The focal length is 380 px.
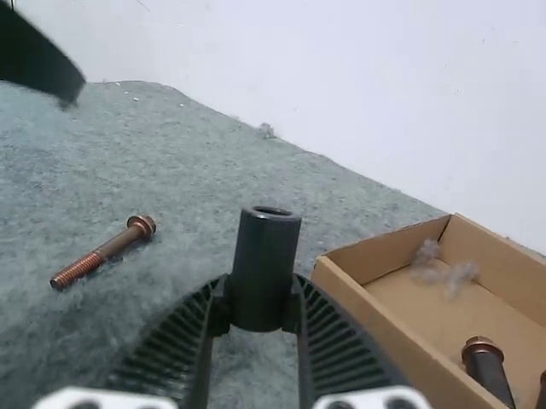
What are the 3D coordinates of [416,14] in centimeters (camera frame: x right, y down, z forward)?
(14.0, -19.7, 39.8)

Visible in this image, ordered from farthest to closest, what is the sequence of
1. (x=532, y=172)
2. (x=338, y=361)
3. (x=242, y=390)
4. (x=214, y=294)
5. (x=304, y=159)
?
(x=304, y=159) → (x=532, y=172) → (x=242, y=390) → (x=214, y=294) → (x=338, y=361)

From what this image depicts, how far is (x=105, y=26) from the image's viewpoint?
0.708m

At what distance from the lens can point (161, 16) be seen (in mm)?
616

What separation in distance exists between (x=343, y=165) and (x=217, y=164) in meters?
0.172

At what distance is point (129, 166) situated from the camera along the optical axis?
0.355m

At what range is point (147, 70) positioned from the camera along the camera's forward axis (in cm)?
67.0

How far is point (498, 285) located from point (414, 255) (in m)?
0.061

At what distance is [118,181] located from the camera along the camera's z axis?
0.323 m

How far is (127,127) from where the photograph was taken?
17.38 inches

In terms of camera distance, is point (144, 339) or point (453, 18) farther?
point (453, 18)

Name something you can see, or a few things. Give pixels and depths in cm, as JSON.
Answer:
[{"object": "black sleeve", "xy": [266, 256], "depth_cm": 11.4}]

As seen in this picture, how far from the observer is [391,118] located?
443mm

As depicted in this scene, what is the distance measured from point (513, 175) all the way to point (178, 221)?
326 millimetres

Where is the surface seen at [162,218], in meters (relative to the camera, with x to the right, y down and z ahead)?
(-0.089, 0.010, 0.290)

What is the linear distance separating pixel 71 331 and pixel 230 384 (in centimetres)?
7.9

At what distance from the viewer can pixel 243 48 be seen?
1.767 feet

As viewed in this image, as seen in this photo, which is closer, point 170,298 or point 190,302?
point 190,302
